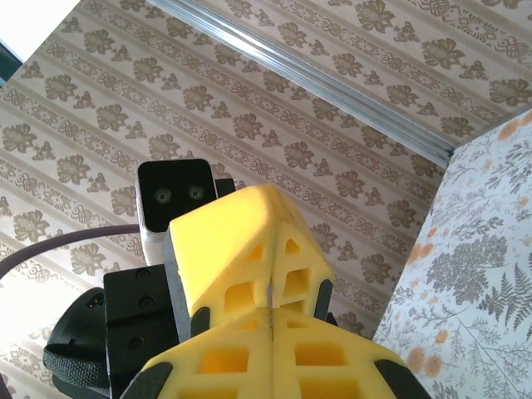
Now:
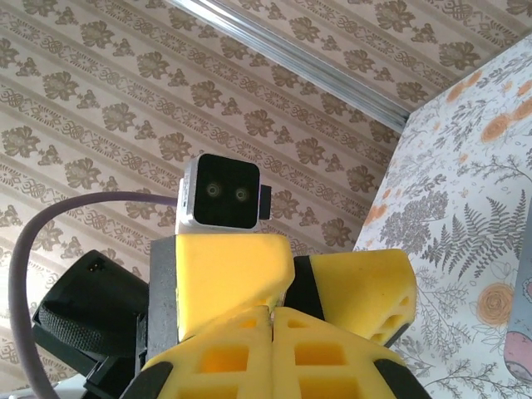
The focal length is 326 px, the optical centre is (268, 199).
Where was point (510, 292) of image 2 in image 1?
out of view
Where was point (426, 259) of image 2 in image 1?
[485, 310]
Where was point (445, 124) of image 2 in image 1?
[499, 163]
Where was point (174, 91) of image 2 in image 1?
[217, 122]
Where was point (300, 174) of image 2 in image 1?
[339, 207]
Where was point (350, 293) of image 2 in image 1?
moved
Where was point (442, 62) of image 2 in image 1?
[492, 99]
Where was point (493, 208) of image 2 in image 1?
out of view
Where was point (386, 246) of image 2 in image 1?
[434, 290]
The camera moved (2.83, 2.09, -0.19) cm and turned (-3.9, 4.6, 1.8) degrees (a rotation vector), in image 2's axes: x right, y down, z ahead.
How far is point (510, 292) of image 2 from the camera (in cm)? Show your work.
Match in image 1: out of view, so can't triangulate
Depth ≈ 28.3 cm
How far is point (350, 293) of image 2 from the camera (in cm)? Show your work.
Match in image 1: it moved, so can't triangulate
Depth ≈ 13.7 cm
